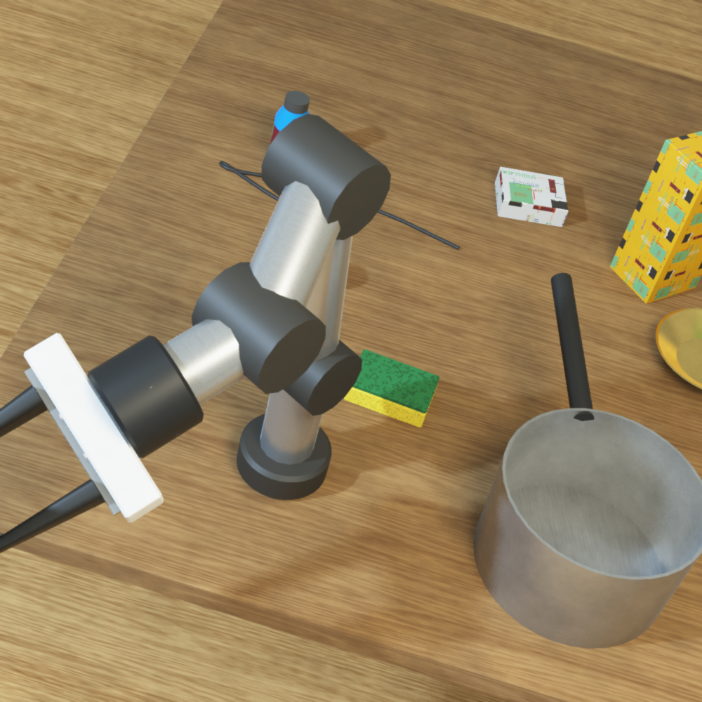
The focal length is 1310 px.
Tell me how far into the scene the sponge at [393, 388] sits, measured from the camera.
approx. 1.37 meters
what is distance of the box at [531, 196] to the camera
approx. 1.66 meters
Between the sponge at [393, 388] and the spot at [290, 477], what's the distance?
approx. 0.18 meters
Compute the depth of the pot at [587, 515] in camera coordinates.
approx. 1.33 meters
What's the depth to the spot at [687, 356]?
approx. 1.53 meters
